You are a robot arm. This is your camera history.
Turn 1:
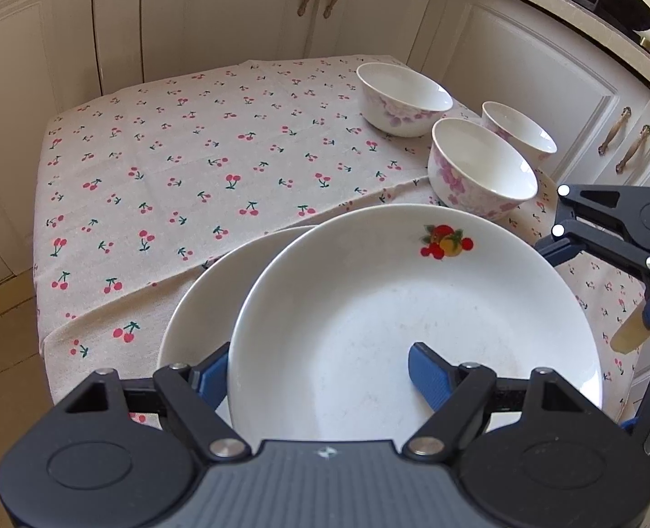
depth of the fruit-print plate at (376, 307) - 172mm
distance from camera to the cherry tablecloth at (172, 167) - 258mm
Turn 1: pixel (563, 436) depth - 51mm
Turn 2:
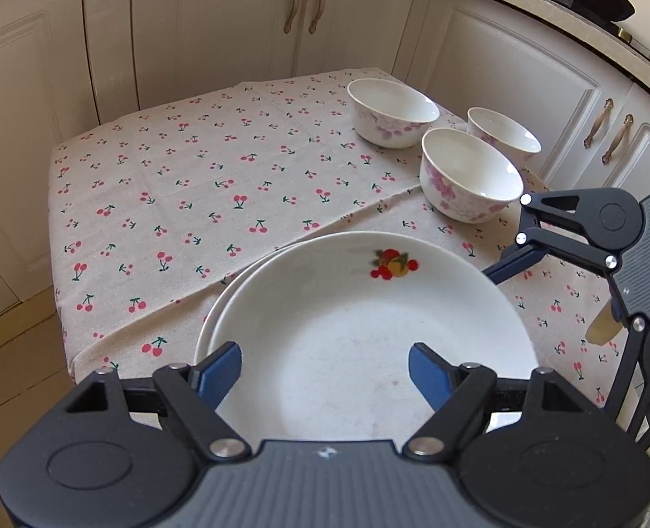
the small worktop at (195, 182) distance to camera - 291mm
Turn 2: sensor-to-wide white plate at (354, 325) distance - 198mm
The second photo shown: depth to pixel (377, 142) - 358mm
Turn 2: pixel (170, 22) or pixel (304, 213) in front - pixel (304, 213)
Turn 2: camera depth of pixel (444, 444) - 57mm
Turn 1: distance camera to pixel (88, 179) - 234mm
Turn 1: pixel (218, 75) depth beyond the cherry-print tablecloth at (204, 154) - 93mm
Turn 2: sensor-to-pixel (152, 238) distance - 245mm
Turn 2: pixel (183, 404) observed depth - 77mm
